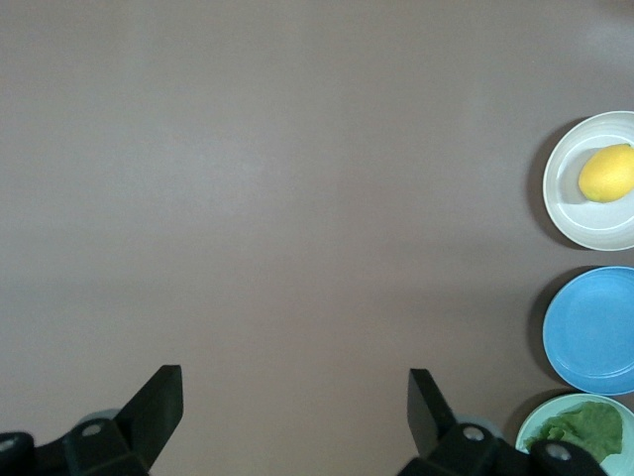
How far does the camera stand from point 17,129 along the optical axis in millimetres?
606

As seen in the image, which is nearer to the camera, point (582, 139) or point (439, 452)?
point (439, 452)

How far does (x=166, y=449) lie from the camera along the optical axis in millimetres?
646

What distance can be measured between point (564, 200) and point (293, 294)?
1.407ft

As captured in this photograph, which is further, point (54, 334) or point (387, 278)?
point (54, 334)

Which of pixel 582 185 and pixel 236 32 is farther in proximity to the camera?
pixel 236 32

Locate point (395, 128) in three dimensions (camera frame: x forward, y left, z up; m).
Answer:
(0.576, -0.114, 0.171)

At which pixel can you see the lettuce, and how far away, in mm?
(585, 430), 587 mm

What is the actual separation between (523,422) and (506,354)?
0.12 metres

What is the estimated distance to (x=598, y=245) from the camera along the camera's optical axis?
1.832ft

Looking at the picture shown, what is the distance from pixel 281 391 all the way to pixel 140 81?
53.7cm

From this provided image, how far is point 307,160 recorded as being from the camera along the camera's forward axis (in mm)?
588

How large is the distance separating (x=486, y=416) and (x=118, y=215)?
0.67m

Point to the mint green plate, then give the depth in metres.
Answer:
(535, 423), 0.592 metres

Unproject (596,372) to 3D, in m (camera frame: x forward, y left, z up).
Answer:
(0.584, -0.425, -0.200)

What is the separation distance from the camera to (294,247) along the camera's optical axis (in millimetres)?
601

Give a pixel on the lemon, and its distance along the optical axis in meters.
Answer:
(606, 173), 0.501 meters

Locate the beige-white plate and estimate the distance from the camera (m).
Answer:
(570,213), 0.563 m

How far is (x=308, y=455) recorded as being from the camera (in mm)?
633

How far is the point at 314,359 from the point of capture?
0.62 m

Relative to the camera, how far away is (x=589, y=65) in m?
0.55
